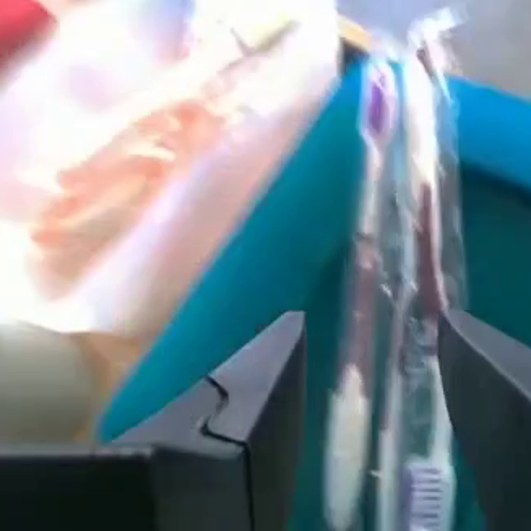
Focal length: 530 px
- What advance is still needed to bring the fingertips level with the wrapped purple toothbrush at <393, 223>? Report lengths in m. Return JSON.
- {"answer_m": 0.093}
- left or right of the gripper, the wrapped purple toothbrush at <393, 223>? Return JSON.
- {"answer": "right"}
